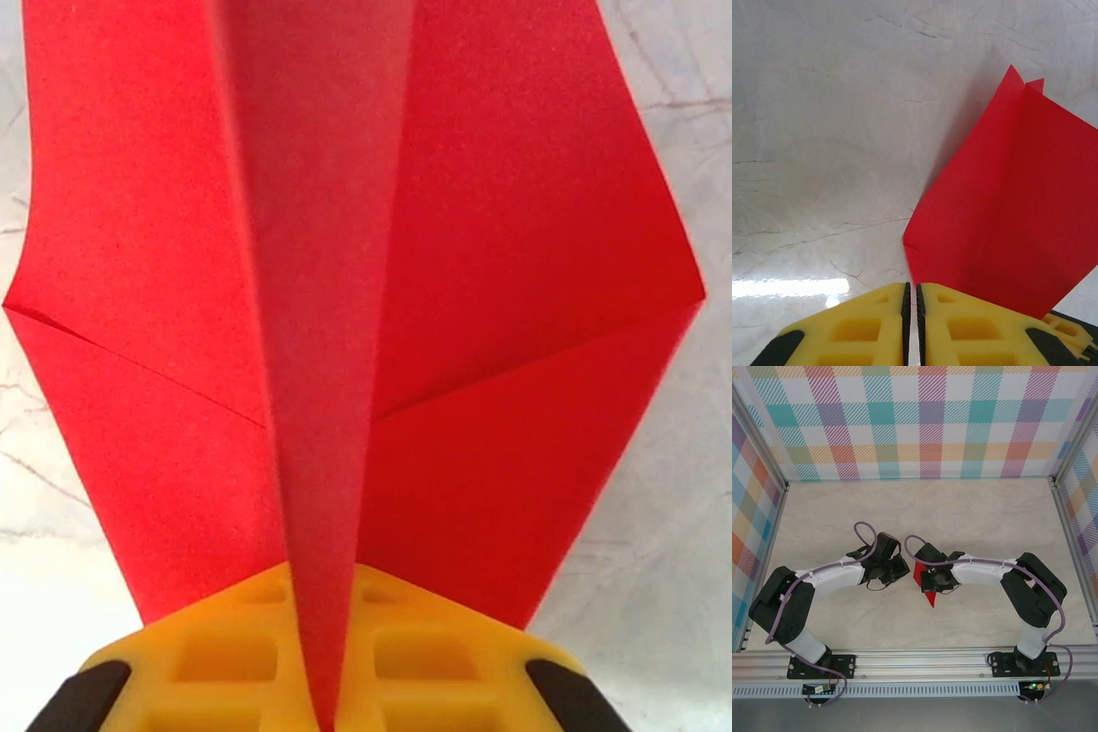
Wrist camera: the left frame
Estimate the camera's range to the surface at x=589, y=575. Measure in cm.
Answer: 9.0 cm.
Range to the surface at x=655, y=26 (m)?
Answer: 0.075 m.
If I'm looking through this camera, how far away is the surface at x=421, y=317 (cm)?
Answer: 7.8 cm.
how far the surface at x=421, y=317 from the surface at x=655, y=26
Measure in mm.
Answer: 44 mm.
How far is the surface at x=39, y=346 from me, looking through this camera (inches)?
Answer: 3.5 in.
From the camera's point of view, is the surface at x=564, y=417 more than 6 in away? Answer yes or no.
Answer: No.
